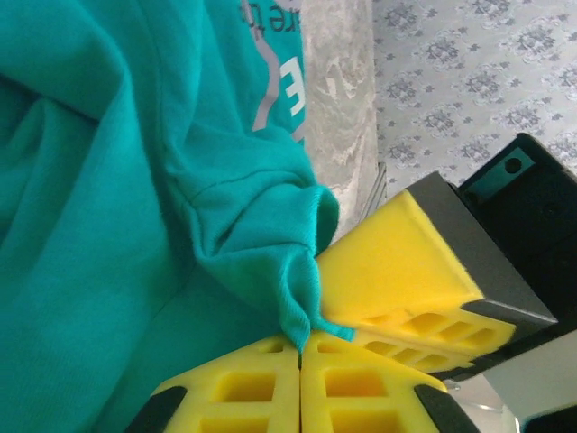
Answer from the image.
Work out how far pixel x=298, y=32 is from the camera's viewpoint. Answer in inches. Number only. 8.9
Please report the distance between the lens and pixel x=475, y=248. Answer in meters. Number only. 0.099
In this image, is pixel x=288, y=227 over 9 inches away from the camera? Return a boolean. false
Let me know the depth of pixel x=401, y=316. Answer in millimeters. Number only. 88
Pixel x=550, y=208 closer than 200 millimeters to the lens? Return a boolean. true
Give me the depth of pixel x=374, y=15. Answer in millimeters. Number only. 577
